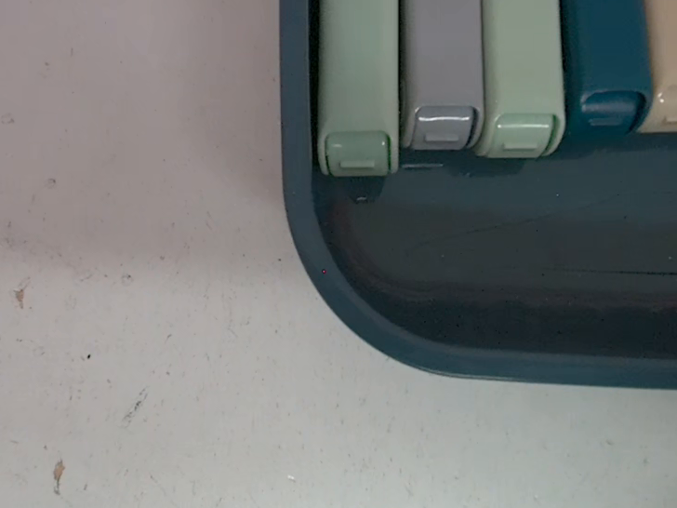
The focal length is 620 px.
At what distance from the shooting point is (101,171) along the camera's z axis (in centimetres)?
23.1

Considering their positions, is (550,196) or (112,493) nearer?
(112,493)

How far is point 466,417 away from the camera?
0.238 m

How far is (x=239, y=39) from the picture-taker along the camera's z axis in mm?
243

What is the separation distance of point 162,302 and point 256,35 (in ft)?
0.342

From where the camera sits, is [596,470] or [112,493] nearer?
[112,493]

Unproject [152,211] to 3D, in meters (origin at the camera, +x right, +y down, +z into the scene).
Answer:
(-0.071, -0.015, 0.231)

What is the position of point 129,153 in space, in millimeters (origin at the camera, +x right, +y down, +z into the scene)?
(-80, -36, 233)

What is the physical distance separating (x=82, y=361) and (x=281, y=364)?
7.3 cm

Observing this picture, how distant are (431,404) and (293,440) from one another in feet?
0.173

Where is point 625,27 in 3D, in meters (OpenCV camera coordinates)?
(0.101, -0.075, 0.229)

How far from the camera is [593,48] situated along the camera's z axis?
0.742 ft

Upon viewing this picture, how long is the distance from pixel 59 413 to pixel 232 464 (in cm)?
6.5

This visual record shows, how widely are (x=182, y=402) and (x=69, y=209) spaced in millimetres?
80

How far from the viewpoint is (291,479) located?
0.228 m

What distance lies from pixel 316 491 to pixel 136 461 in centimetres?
6.6

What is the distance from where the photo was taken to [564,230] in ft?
0.819

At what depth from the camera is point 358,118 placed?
0.216 metres

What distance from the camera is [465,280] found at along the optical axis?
242 millimetres

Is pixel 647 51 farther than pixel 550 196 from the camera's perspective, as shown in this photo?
No

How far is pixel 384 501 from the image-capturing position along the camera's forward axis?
231 mm
